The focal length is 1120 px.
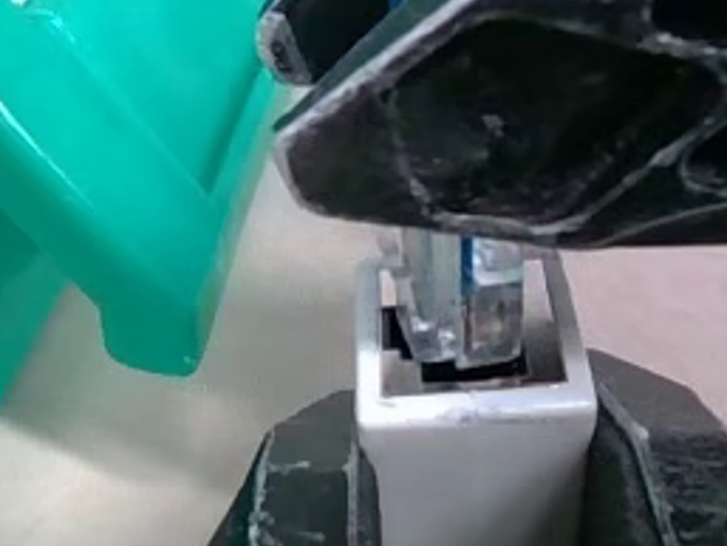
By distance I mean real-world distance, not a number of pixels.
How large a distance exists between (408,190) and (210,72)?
0.165ft

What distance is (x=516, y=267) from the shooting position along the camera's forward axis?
0.263ft

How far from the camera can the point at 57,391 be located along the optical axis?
119mm

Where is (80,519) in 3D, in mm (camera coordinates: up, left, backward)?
(-24, 27, -106)

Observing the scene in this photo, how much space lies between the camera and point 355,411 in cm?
8.2

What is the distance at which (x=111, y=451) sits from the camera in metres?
0.113

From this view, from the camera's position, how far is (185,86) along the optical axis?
10.3 cm

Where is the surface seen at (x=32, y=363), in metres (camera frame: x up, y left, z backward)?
(-0.010, 0.036, -0.122)

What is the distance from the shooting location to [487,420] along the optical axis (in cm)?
7.9

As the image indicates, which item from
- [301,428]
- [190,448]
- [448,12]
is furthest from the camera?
[190,448]

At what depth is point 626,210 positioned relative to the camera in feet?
0.200

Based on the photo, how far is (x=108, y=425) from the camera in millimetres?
116

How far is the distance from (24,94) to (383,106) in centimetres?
3.2

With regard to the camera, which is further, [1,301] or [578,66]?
[1,301]

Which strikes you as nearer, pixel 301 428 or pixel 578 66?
pixel 578 66

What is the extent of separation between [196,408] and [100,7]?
0.141 ft

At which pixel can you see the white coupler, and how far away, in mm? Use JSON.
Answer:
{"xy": [470, 499], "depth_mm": 82}
